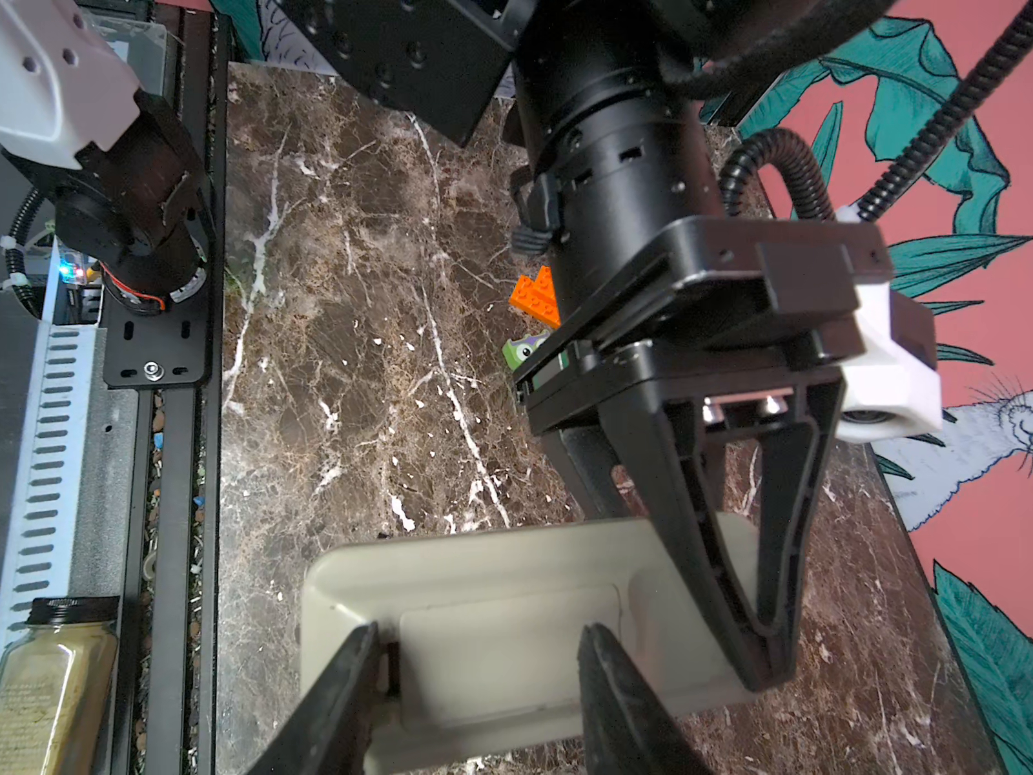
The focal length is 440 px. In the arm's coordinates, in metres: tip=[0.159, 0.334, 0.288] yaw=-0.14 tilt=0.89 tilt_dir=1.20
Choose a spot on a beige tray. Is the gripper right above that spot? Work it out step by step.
Beige tray: at (506, 624)
Spot straight below the gripper: (468, 649)
Error right in the picture ≈ 0.009 m
Error up in the picture ≈ 0.004 m
Picture right, in the arm's axes = (cos(yaw), sin(yaw)) = (cos(-0.14), sin(-0.14)) = (0.990, -0.140)
Picture up, in the arm's axes = (-sin(yaw), cos(yaw)) = (0.140, 0.990)
Move = error right × picture right + error up × picture up = 0.009 × (0.990, -0.140) + 0.004 × (0.140, 0.990) = (0.009, 0.003) m
New position = tip + move = (0.159, 0.334) + (0.009, 0.003) = (0.168, 0.337) m
Length of the move = √(0.009² + 0.003²) = 0.009 m
Lined up (within 0.02 m)? 0.009 < 0.02, so yes
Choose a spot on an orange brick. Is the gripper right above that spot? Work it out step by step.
Orange brick: at (535, 298)
Spot straight below the gripper: (468, 649)
Error right in the picture ≈ 0.139 m
Error up in the picture ≈ 0.278 m
Picture right, in the arm's axes = (cos(yaw), sin(yaw)) = (cos(-0.14), sin(-0.14)) = (0.990, -0.140)
Picture up, in the arm's axes = (-sin(yaw), cos(yaw)) = (0.140, 0.990)
Move = error right × picture right + error up × picture up = 0.139 × (0.990, -0.140) + 0.278 × (0.140, 0.990) = (0.177, 0.256) m
New position = tip + move = (0.159, 0.334) + (0.177, 0.256) = (0.336, 0.590) m
Length of the move = √(0.177² + 0.256²) = 0.311 m
Lined up (within 0.02 m)? 0.311 ≥ 0.02, so no
